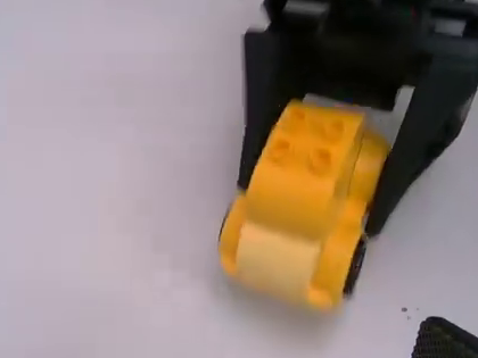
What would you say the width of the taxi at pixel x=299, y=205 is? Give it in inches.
I'd say 2.0 in.
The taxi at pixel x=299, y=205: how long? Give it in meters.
Probably 0.085 m.
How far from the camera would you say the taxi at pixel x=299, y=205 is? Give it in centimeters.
The camera is 17.0 cm from the taxi at pixel x=299, y=205.
